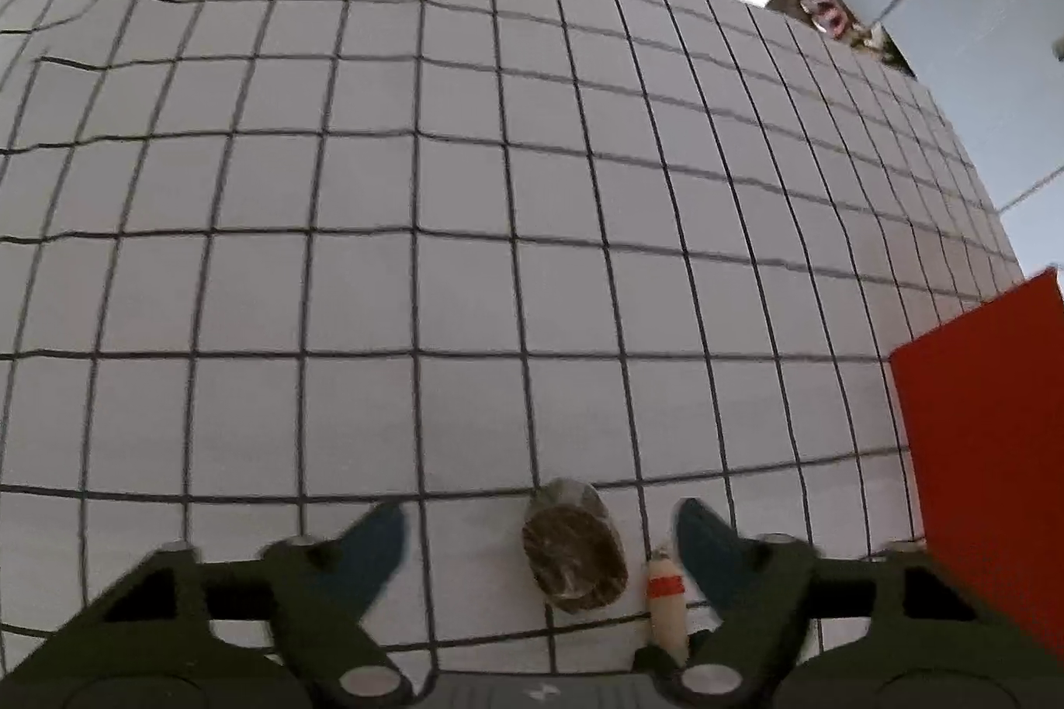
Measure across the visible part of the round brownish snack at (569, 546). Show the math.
True size ≈ 2.5 cm
Edges: (529, 561), (614, 530)
Size in pixels = sqrt((614 - 529)^2 + (561 - 530)^2) = 90 px
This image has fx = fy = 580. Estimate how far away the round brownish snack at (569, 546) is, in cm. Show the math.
Depth = focal length * true size / size in pixels = 580 * 2.5 / 90 = 16.1 cm
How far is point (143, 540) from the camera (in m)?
0.139
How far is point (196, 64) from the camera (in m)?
0.192
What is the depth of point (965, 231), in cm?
34.3
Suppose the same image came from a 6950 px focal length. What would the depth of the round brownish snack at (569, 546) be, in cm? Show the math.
Depth = focal length * true size / size in pixels = 6950 * 2.5 / 90 = 193.1 cm
